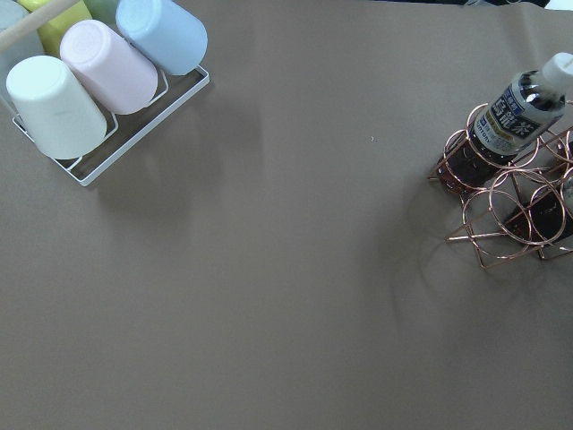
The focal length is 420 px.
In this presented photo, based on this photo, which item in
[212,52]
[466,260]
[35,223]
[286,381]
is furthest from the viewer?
[212,52]

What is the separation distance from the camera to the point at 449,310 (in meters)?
0.506

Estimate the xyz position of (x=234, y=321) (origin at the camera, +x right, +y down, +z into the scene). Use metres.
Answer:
(-0.060, 0.118, 0.475)

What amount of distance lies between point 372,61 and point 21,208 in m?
0.515

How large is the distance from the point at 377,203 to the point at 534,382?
0.278 meters

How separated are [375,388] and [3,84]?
1.672 ft

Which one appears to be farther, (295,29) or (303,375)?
(295,29)

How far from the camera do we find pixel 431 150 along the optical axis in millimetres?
584

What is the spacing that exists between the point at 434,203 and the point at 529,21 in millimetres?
399

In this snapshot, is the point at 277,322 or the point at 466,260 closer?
the point at 277,322

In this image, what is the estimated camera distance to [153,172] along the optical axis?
0.529 metres

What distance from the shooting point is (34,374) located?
0.435m

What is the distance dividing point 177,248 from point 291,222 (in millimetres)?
142

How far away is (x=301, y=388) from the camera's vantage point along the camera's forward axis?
0.457m

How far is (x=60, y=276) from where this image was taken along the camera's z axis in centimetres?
47.3

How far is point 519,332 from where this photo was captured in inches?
19.91

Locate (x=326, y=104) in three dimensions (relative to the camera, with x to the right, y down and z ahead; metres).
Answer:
(0.056, -0.161, 0.593)

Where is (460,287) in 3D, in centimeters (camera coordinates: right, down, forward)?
(21.6, 8.7, 51.8)

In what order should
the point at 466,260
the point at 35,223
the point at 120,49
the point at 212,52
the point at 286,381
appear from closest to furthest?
the point at 120,49, the point at 286,381, the point at 35,223, the point at 466,260, the point at 212,52

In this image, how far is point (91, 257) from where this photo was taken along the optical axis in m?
0.483

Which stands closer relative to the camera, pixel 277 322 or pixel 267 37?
pixel 277 322

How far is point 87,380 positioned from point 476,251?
0.484m

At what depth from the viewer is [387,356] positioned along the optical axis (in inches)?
18.86
